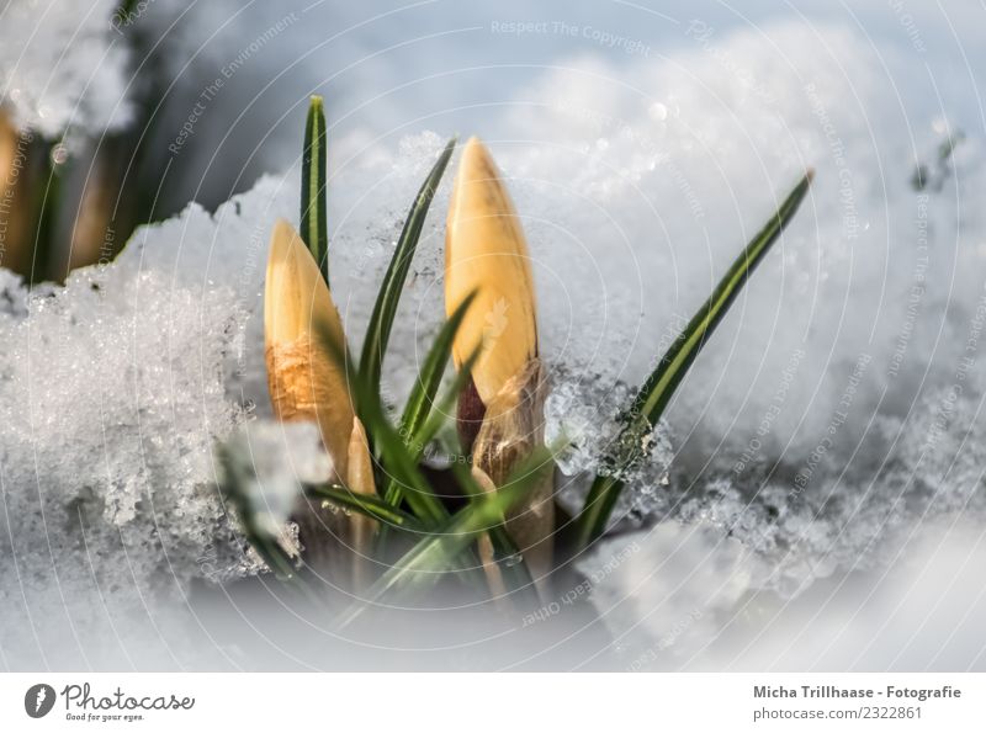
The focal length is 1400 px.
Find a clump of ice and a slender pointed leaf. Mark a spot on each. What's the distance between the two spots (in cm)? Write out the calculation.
Clump of ice: at (668, 589), depth ≈ 15.3 cm
Slender pointed leaf: at (676, 371), depth ≈ 14.9 cm
Offset across the image ≈ 2.4 cm
Depth offset = 15.3 - 14.9 = 0.4 cm
Total distance = √(offset across the image² + depth offset²) = √(2.4² + 0.4²) = 2.4 cm
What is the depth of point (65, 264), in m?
0.15
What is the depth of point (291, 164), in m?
0.15
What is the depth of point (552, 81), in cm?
15.0
